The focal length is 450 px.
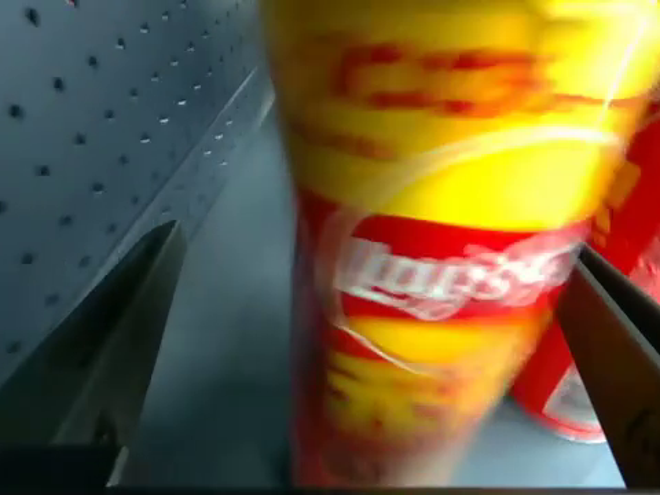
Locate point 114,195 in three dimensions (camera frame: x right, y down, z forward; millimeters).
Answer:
(-117, -28, 242)

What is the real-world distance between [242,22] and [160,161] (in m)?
0.186

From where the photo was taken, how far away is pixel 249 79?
42.8cm

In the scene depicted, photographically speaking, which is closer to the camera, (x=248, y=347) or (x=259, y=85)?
(x=248, y=347)

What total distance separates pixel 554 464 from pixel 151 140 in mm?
276

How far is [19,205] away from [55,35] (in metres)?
0.076

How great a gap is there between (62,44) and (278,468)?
21.5 centimetres

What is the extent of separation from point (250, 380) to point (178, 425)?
42 millimetres

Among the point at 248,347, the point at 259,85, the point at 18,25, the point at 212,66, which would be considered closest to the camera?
the point at 18,25

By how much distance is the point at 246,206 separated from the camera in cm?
36.4

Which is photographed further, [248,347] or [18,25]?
[248,347]

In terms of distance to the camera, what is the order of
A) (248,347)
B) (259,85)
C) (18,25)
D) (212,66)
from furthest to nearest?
(259,85) → (212,66) → (248,347) → (18,25)

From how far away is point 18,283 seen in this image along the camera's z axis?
0.184 meters

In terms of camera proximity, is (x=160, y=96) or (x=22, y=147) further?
(x=160, y=96)

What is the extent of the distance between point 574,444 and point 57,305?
9.88 inches

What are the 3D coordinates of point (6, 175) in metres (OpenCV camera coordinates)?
(-0.128, -0.028, 0.175)

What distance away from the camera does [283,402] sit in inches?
9.05

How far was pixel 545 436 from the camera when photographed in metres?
0.211

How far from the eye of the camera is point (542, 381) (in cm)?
20.1

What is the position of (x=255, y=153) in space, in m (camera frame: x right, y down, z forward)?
(-0.072, -0.090, 0.432)

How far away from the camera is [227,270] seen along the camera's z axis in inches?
12.02

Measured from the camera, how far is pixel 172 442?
0.214m

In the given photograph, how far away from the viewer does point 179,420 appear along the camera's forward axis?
222 mm
